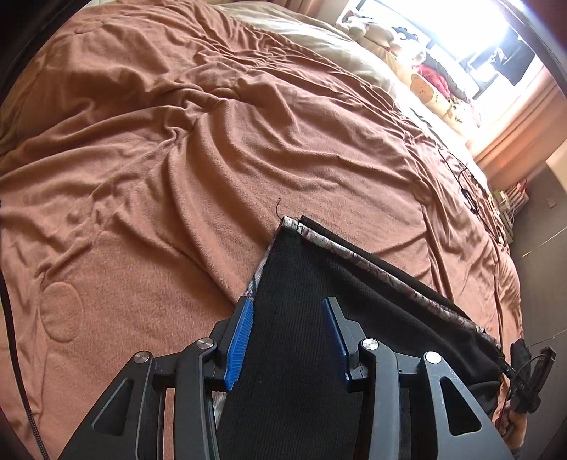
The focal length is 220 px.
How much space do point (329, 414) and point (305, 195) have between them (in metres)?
0.22

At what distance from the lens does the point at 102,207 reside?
0.475 feet

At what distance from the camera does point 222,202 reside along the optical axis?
19.3cm

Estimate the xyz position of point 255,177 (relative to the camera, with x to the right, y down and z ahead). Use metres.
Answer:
(-0.031, -0.073, 0.225)

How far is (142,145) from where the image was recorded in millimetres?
188

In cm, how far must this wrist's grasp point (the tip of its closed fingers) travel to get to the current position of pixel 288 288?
3.8

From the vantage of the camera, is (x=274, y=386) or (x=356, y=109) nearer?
(x=274, y=386)

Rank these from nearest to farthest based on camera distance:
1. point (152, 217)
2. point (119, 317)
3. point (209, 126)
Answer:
point (119, 317) < point (152, 217) < point (209, 126)

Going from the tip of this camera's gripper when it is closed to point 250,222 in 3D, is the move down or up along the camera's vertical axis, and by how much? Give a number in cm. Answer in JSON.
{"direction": "up", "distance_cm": 5.5}

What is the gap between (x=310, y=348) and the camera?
0.493 ft

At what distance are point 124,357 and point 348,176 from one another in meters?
0.32

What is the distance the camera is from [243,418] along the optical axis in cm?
11.2

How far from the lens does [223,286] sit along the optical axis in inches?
6.27

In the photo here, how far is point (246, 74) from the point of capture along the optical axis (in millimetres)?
295

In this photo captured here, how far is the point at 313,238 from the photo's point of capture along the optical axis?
7.54 inches

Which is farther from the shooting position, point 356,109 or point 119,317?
point 356,109

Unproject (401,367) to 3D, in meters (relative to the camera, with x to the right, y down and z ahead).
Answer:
(0.044, 0.046, 0.063)

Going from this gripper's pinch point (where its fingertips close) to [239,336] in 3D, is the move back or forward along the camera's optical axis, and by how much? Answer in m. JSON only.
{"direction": "back", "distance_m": 0.045}

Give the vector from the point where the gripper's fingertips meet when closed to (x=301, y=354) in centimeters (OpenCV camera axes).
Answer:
(1.3, 4.6, 1.6)

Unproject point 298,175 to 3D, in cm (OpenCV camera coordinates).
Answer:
(1.7, -8.3, 24.9)

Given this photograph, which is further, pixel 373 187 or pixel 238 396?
pixel 373 187

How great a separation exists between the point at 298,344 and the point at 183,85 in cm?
33.5

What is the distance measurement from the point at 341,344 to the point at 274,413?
96mm

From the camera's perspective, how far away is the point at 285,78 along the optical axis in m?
0.34

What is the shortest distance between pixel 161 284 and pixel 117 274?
40 mm

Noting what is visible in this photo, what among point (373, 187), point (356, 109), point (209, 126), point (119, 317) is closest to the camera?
point (119, 317)

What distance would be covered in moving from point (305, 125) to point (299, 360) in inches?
12.34
